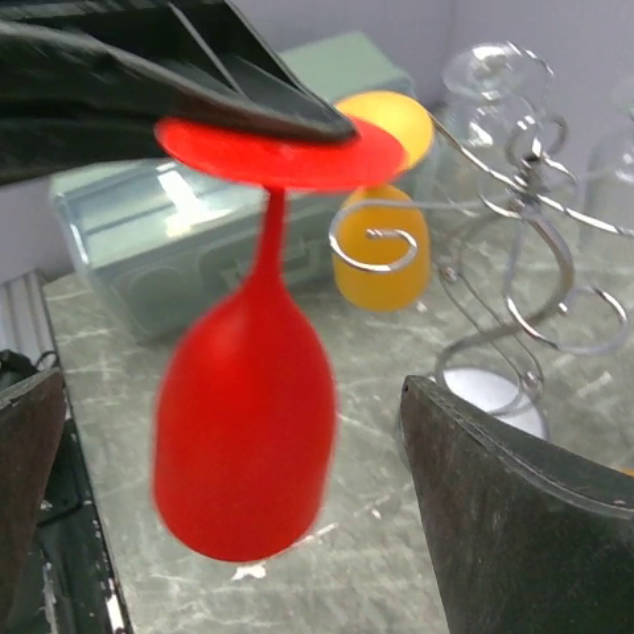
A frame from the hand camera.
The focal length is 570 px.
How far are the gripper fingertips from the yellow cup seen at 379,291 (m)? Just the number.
0.34

